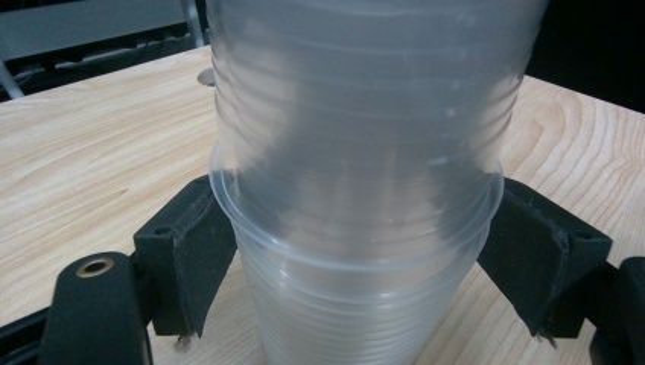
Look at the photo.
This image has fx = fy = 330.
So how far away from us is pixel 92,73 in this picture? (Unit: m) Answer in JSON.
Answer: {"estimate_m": 1.655}
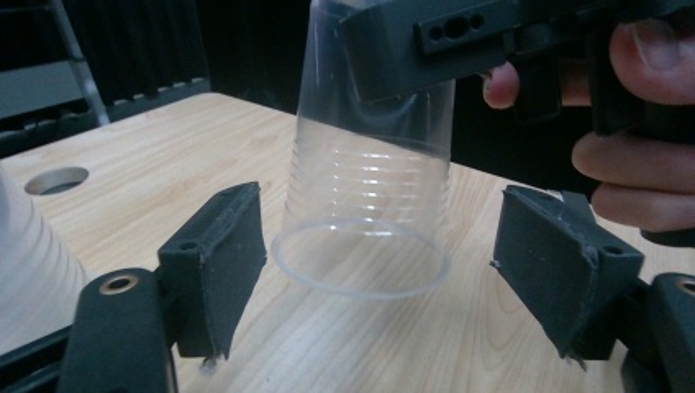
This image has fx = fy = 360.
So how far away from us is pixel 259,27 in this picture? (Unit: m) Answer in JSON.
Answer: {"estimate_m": 1.256}
